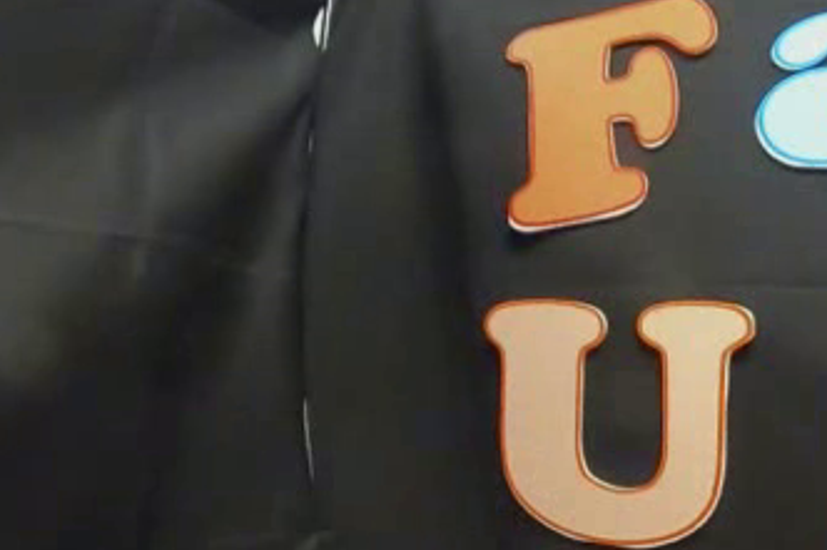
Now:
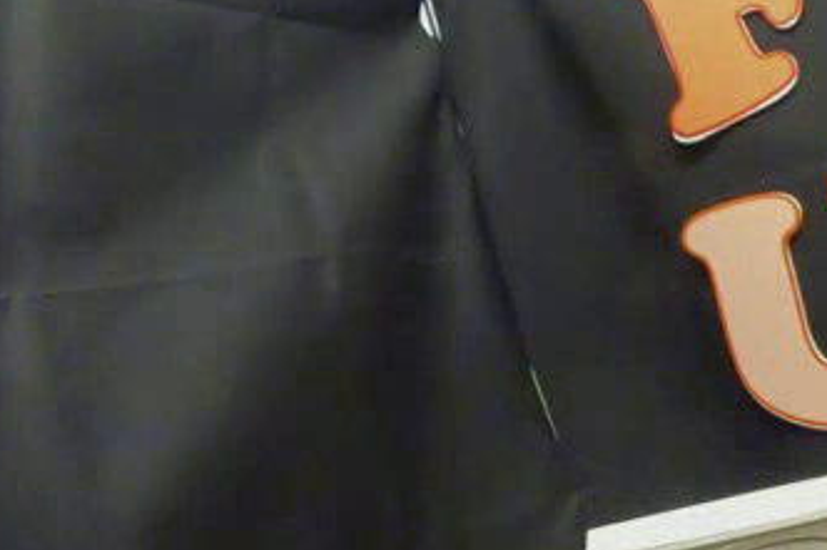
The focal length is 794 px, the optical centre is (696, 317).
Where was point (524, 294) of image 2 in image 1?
[313, 328]
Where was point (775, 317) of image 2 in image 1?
[553, 421]
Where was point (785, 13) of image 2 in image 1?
[655, 132]
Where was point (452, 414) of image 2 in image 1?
[208, 430]
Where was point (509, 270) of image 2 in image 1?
[307, 300]
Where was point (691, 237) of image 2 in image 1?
[493, 323]
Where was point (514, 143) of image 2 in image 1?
[355, 177]
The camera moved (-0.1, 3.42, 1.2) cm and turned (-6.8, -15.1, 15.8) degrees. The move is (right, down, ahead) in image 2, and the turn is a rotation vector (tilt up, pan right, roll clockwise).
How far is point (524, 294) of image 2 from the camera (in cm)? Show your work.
In image 1: (313, 328)
Lens distortion: too large to triangulate
Estimated depth ≈ 111.4 cm
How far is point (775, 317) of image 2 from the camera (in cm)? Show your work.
In image 1: (553, 421)
Lens distortion: too large to triangulate
Estimated depth ≈ 89.1 cm
